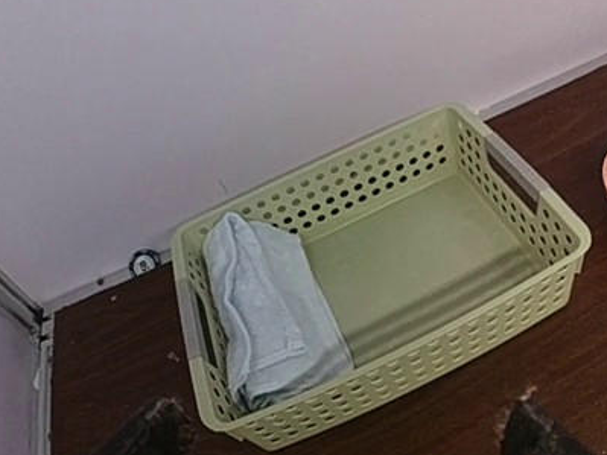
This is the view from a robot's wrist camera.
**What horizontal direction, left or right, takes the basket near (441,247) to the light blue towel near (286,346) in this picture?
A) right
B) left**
B

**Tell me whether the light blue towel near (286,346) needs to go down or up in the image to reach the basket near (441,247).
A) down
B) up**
B

